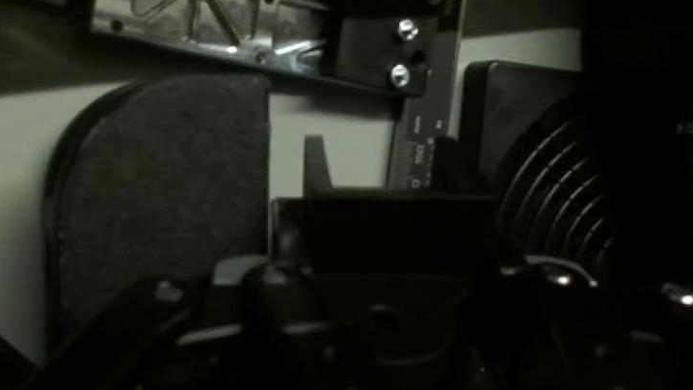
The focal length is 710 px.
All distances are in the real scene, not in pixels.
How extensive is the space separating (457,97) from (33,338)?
13.8 cm

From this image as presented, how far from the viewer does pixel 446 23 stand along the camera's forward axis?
20.7 centimetres

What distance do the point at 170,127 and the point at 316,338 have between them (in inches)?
2.90

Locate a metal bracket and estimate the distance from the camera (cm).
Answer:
(216,11), 17.2 cm

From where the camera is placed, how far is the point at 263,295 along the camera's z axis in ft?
0.394

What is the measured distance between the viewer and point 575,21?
236mm

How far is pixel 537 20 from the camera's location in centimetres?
23.0

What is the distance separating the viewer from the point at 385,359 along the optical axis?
14.1cm

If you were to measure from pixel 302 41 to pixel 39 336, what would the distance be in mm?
103

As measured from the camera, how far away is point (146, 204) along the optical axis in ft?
0.514

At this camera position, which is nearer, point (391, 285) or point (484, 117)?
point (391, 285)

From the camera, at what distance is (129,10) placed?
0.161 meters

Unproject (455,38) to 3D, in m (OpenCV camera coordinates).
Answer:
(0.031, -0.046, 0.209)

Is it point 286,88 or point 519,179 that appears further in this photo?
point 519,179

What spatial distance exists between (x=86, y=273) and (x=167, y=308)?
4.9 centimetres

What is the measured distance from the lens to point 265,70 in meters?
0.190

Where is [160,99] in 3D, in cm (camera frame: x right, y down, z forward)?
(-4.2, -2.1, 15.5)

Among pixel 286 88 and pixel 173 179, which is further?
pixel 286 88
